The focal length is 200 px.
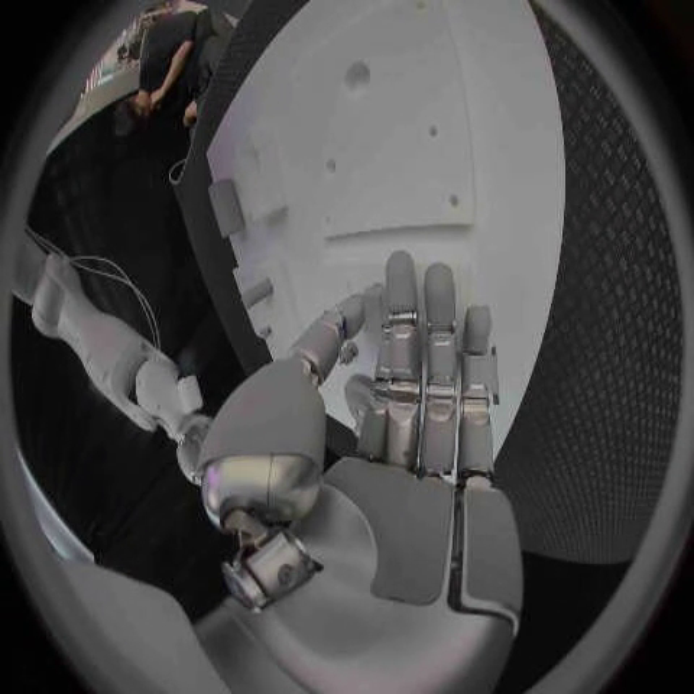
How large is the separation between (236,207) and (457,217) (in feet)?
0.814

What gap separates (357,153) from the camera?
0.334ft

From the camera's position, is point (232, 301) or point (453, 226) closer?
point (453, 226)

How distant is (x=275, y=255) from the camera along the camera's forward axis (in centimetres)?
20.9

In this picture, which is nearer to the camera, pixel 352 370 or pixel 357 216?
pixel 357 216

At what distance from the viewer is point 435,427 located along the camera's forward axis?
0.083 metres

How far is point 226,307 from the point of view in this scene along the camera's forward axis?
45.8cm

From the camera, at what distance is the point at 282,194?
0.513 ft

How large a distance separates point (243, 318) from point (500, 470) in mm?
489

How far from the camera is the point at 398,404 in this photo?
9.4cm

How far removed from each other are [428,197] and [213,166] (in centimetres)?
31.9

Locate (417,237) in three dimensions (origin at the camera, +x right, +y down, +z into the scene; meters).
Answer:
(0.042, -0.055, 0.113)

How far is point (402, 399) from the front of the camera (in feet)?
0.309

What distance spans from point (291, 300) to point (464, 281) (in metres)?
0.177

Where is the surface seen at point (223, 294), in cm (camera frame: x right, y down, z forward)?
(-32.2, -10.6, 42.9)

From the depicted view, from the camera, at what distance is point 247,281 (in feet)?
0.849

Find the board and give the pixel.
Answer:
(434,130)

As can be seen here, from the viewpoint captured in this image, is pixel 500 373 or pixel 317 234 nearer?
pixel 500 373
